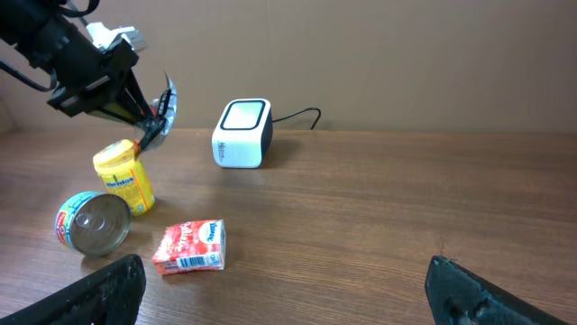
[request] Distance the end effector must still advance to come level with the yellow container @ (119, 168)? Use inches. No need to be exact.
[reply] approximately 11 in
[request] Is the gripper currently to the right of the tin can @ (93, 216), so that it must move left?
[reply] yes
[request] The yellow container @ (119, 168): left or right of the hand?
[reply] left
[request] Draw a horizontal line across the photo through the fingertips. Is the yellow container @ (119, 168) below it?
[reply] no
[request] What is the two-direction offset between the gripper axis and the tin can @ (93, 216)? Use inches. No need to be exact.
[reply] 9 in to the left / 5 in down
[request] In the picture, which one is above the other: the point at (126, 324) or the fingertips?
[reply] the fingertips
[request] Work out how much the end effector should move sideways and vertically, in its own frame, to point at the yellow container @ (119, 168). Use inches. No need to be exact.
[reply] 9 in to the left / 4 in down
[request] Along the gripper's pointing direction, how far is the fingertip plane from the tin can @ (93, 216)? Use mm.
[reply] approximately 208 mm
